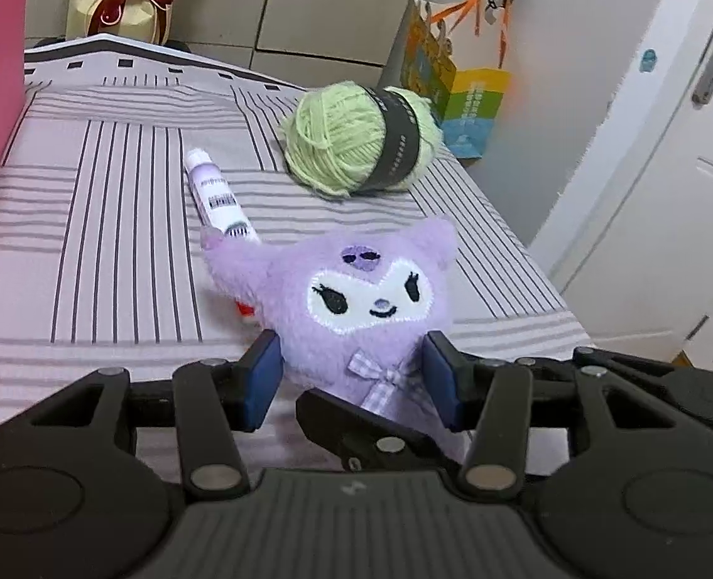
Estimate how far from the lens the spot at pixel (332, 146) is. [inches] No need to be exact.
12 in
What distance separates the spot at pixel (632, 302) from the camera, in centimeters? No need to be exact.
95 cm
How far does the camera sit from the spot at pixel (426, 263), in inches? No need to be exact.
7 in
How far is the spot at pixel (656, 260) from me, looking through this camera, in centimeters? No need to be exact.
85 cm
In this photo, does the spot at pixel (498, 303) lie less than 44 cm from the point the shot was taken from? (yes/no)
Yes
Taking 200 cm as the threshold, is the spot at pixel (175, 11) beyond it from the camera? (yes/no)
No
